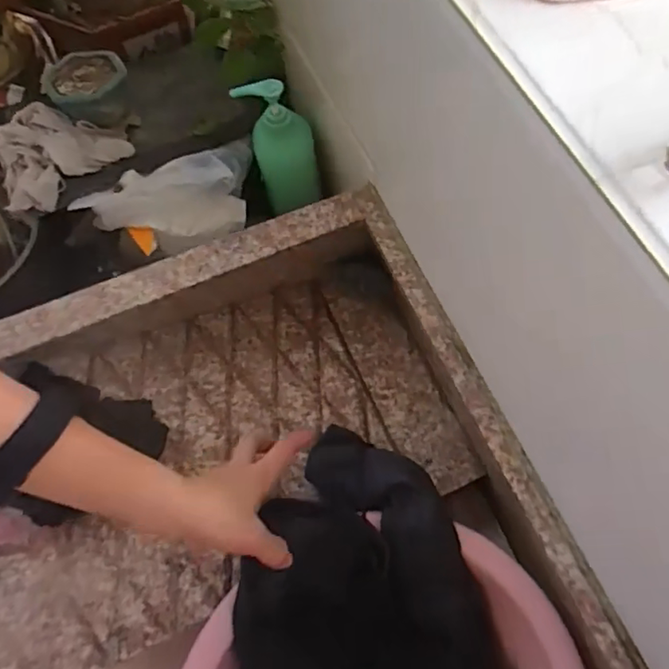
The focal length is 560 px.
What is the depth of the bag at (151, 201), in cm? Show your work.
Edge pixels: (68, 210), (251, 160)
True span ≈ 23.4 cm
Span in pixels = √((251 - 68)² + (210 - 160)²) = 190 px
Depth = focal length · true span / span in pixels = 560 · 23.4 / 190 = 69.0 cm
